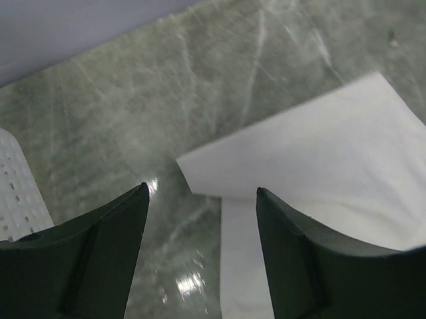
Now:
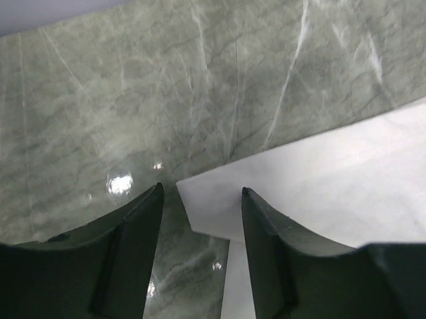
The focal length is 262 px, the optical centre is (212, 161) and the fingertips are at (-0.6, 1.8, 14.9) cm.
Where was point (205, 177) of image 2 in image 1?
[197, 153]
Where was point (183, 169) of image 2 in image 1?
[181, 147]
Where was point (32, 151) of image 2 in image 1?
[74, 145]
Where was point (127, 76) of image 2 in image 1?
[134, 84]
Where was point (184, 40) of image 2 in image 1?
[173, 53]
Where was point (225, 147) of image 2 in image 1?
[211, 128]
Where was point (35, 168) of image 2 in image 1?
[77, 156]
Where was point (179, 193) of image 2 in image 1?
[179, 166]
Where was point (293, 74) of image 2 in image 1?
[258, 67]
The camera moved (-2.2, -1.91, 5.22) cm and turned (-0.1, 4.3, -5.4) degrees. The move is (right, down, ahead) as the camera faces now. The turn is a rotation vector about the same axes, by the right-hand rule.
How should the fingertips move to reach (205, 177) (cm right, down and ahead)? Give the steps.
In image 1: (197, 153)
Lens distortion: small
Without the rotation = (197, 153) rotated by (0.1, -4.3, 5.4) degrees = (178, 150)
Shift in x = 178 - 205 = -27 px
Pixels from centre = 178 - 212 = -34 px
Depth = (focal length * move right - pixels from centre * move ahead) / shift = (262 * (-2.2) - (-34) * 5.22) / (-27) = (-576.4 - (-177.48)) / (-27) = -398.92 / (-27) = 14.8 cm
Right of the camera = (x - centre x) * depth / focal length = (205 - 212) * 14.8 / 262 = -0.4 cm
Down from the camera = (y - centre y) * depth / focal length = (177 - 161) * 14.8 / 262 = 0.9 cm
Offset = (right, down, depth) - fingertips = (-0.4, 0.9, 14.8) - (-0.6, 1.8, 14.9) = (0.2, -0.9, -0.1) cm
Between the fingers? maybe
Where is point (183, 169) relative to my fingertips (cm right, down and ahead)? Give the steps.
In image 1: (181, 147)
Lens distortion: small
Without the rotation = (181, 147) rotated by (0.1, -4.3, 5.4) degrees = (162, 143)
Shift in y = 143 - 169 = -26 px
Pixels from centre = 143 - 161 = -18 px
Depth = (focal length * move down - pixels from centre * move ahead) / shift = (262 * (-1.91) - (-18) * 5.22) / (-26) = (-500.42 - (-93.96)) / (-26) = -406.46 / (-26) = 15.6 cm
Right of the camera = (x - centre x) * depth / focal length = (183 - 212) * 15.6 / 262 = -1.7 cm
Down from the camera = (y - centre y) * depth / focal length = (169 - 161) * 15.6 / 262 = 0.5 cm
Offset = (right, down, depth) - fingertips = (-1.7, 0.5, 15.6) - (-0.6, 1.8, 14.9) = (-1.1, -1.3, 0.7) cm
Between the fingers? maybe
